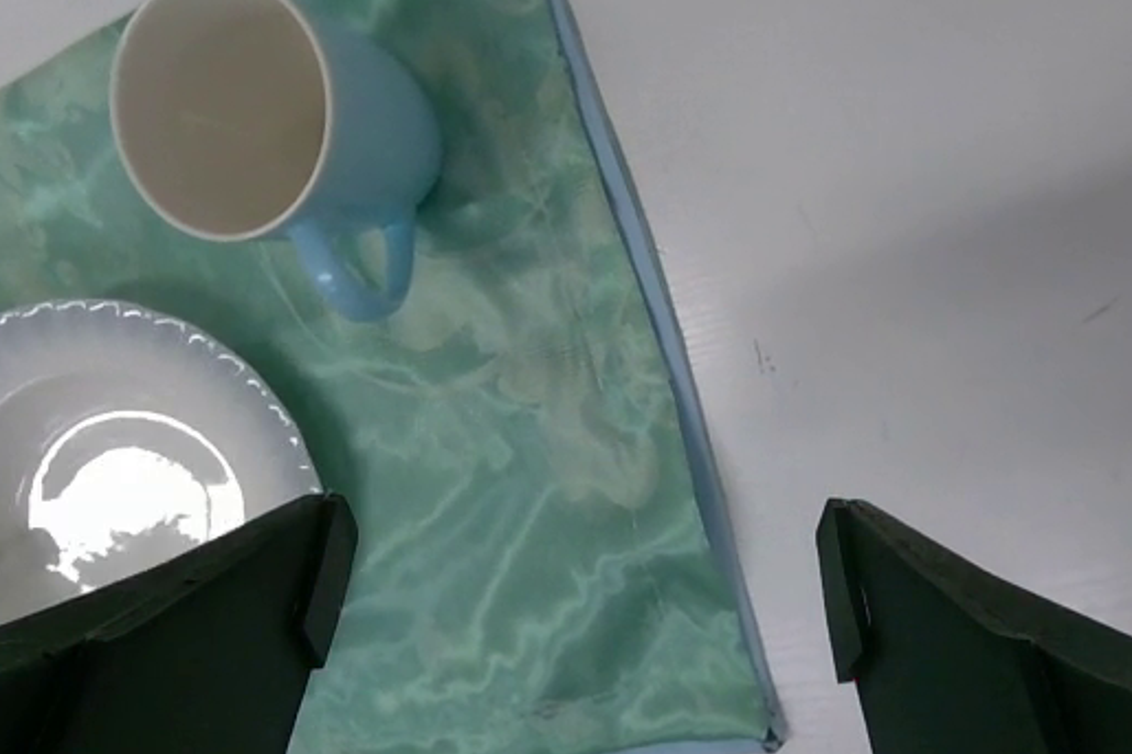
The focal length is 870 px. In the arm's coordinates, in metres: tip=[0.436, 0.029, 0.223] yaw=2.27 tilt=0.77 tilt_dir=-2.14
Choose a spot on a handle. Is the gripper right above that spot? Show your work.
Handle: pixel (348, 293)
Going straight down, the gripper lands at: (744, 387)
Error right in the image: about -0.117 m
Error up in the image: about 0.037 m
Image right, in the arm's axes = (cos(yaw), sin(yaw)) = (cos(2.27), sin(2.27)) = (-0.644, 0.765)
Image up, in the arm's axes = (-sin(yaw), cos(yaw)) = (-0.765, -0.644)
Move = error right * image right + error up * image up = -0.117 * (-0.644, 0.765) + 0.037 * (-0.765, -0.644) = (0.047, -0.113) m
New position = tip + move = (0.436, 0.029) + (0.047, -0.113) = (0.483, -0.084) m
Distance to move = sqrt(0.047^2 + (-0.113)^2) = 0.122 m
Lined up (within 0.02 m)? 0.122 >= 0.02, so no
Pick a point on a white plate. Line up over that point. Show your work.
White plate: pixel (80, 440)
Going straight down, the gripper lands at: (744, 387)
Error right in the image: about -0.320 m
Error up in the image: about -0.037 m
Image right, in the arm's axes = (cos(yaw), sin(yaw)) = (cos(2.27), sin(2.27)) = (-0.644, 0.765)
Image up, in the arm's axes = (-sin(yaw), cos(yaw)) = (-0.765, -0.644)
Move = error right * image right + error up * image up = -0.320 * (-0.644, 0.765) + (-0.037) * (-0.765, -0.644) = (0.234, -0.221) m
New position = tip + move = (0.436, 0.029) + (0.234, -0.221) = (0.670, -0.192) m
Distance to move = sqrt(0.234^2 + (-0.221)^2) = 0.322 m
Lined up to begin with (within 0.02 m)? 0.322 >= 0.02, so no
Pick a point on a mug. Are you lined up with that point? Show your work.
Mug: pixel (267, 122)
Going straight down, the gripper lands at: (744, 387)
Error right in the image: about -0.180 m
Error up in the image: about 0.102 m
Image right, in the arm's axes = (cos(yaw), sin(yaw)) = (cos(2.27), sin(2.27)) = (-0.644, 0.765)
Image up, in the arm's axes = (-sin(yaw), cos(yaw)) = (-0.765, -0.644)
Move = error right * image right + error up * image up = -0.180 * (-0.644, 0.765) + 0.102 * (-0.765, -0.644) = (0.038, -0.203) m
New position = tip + move = (0.436, 0.029) + (0.038, -0.203) = (0.474, -0.174) m
Distance to move = sqrt(0.038^2 + (-0.203)^2) = 0.207 m
Lined up (within 0.02 m)? 0.207 >= 0.02, so no
